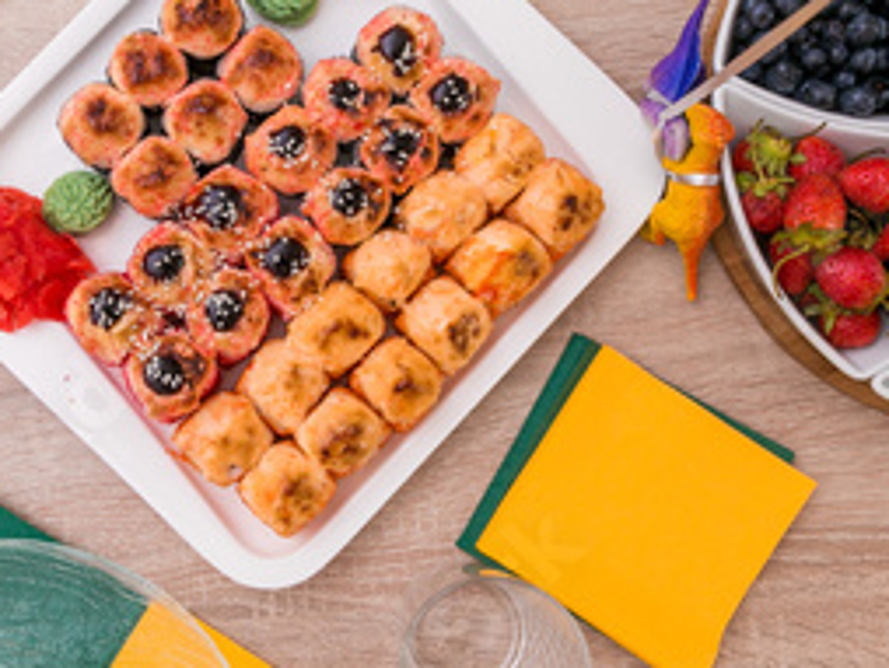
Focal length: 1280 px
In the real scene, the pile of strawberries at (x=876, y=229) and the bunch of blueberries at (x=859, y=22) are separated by 10 cm, point to point.
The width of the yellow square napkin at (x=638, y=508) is 12 cm.
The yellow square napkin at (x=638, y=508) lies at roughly 65 cm from the camera.
